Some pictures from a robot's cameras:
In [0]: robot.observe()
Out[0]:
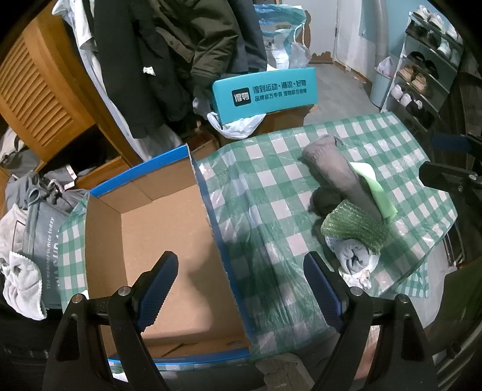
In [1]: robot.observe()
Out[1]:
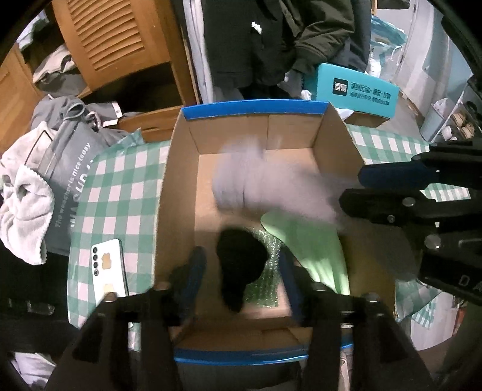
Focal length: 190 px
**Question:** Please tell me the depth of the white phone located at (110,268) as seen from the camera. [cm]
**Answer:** It's 24.8 centimeters away.

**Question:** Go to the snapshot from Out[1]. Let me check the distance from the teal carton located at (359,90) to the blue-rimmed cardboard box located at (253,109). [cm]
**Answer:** approx 42.7 centimeters

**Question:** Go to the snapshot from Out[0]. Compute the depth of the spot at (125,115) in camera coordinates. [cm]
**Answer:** About 44.3 centimeters.

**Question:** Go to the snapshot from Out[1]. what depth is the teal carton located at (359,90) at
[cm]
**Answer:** Estimated at 39.6 centimeters.

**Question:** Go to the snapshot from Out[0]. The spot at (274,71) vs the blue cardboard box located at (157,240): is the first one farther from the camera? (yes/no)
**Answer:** Yes.

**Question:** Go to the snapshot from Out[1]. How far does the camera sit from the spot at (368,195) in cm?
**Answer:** 8.3 centimeters from the camera.

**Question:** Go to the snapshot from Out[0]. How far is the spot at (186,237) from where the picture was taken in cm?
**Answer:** Somewhere near 32.9 centimeters.

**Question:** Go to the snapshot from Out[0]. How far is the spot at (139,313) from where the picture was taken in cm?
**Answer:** Maybe 5.9 centimeters.

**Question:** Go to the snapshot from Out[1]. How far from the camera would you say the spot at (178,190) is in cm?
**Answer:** About 22.4 centimeters from the camera.

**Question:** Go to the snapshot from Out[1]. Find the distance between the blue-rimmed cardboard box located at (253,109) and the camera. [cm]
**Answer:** Depth: 24.2 centimeters.

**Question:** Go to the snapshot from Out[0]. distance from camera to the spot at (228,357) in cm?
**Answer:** Roughly 14.4 centimeters from the viewpoint.

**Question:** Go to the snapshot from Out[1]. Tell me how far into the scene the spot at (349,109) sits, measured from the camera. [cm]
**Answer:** The camera is 44.7 centimeters from the spot at (349,109).

